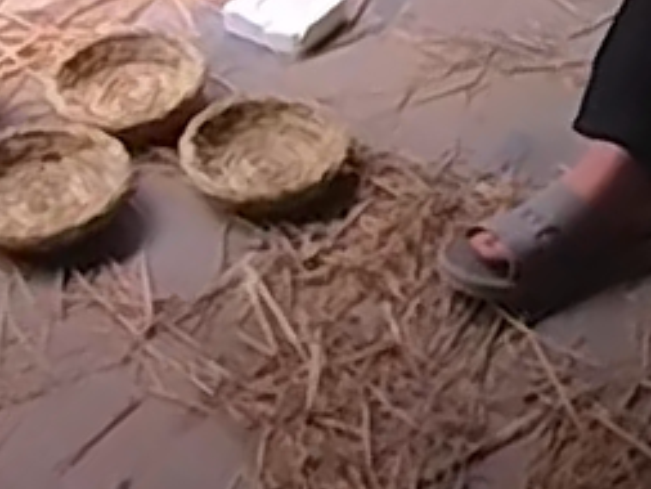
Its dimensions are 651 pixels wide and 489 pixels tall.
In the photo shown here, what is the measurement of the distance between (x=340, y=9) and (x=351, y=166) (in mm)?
368

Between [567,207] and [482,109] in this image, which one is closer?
[567,207]

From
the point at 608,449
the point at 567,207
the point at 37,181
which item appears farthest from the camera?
the point at 37,181

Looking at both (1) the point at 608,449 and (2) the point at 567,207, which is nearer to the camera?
(1) the point at 608,449

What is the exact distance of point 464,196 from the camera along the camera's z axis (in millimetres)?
1592

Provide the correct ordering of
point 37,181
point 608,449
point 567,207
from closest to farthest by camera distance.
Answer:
point 608,449, point 567,207, point 37,181

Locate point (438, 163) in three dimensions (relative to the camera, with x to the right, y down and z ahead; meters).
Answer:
(0.130, -0.093, 1.635)

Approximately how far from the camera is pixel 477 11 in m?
1.90

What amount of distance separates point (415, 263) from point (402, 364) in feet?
0.47

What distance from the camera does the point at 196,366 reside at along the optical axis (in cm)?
139.9

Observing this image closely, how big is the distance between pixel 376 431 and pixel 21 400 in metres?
0.34

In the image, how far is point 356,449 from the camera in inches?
51.67

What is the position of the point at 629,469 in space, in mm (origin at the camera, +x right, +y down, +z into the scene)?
(267, 197, 1269)

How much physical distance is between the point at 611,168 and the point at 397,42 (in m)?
0.48

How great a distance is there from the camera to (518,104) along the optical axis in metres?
1.74

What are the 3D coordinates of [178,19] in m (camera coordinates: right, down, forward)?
(-0.202, -0.311, 1.973)

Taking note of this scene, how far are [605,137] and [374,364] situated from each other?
34.9 cm

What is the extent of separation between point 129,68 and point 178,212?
0.27 metres

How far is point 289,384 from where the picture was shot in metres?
1.37

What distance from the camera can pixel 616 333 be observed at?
141.3 centimetres

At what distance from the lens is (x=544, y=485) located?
1260 mm

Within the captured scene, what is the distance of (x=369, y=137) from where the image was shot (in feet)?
5.51
